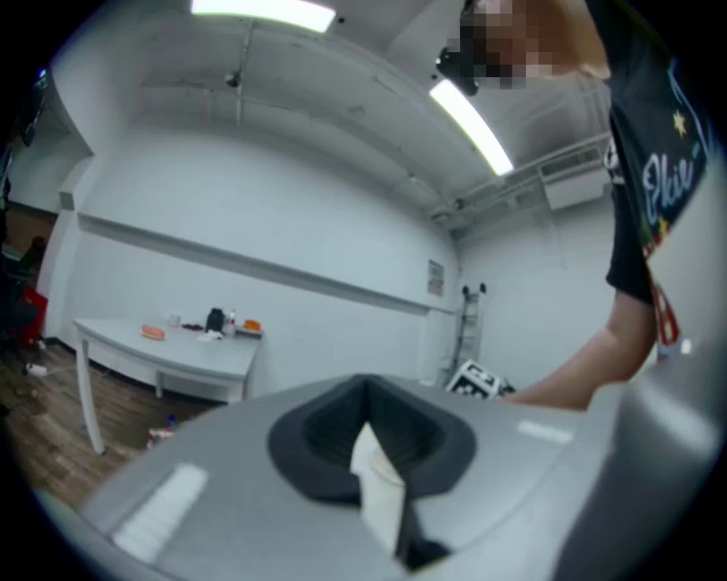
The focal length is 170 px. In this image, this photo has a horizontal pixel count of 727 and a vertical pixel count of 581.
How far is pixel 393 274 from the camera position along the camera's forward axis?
7.211 ft

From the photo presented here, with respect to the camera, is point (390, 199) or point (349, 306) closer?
point (349, 306)

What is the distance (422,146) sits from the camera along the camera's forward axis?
175.2 centimetres

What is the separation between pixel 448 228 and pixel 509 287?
1.544 meters

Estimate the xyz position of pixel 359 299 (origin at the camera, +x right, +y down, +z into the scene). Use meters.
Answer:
(-0.057, 0.102, 2.011)

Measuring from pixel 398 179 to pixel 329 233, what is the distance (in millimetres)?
1335

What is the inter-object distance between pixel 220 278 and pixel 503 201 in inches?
159.94

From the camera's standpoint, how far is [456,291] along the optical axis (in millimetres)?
2965

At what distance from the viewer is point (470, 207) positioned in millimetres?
2296

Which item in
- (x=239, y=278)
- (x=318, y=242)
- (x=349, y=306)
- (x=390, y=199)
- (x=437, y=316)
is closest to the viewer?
(x=239, y=278)

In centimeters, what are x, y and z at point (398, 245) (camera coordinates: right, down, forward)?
(46.4, -61.7, 228.6)

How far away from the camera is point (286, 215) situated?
1.563 m

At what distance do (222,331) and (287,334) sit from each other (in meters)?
0.600

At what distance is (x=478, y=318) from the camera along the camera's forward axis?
7.773 ft

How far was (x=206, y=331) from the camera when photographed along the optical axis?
3.427 ft

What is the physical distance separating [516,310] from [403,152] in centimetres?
274.1

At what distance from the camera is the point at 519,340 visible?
1.891 metres

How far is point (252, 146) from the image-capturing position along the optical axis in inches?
54.06

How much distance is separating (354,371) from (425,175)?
2.767 meters

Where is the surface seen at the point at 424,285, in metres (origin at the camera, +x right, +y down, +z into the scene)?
(0.900, -0.075, 2.492)

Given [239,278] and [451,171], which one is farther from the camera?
[451,171]

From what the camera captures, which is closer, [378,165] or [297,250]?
[297,250]

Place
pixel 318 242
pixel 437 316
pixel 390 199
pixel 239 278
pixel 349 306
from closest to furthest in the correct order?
pixel 239 278 < pixel 318 242 < pixel 349 306 < pixel 390 199 < pixel 437 316
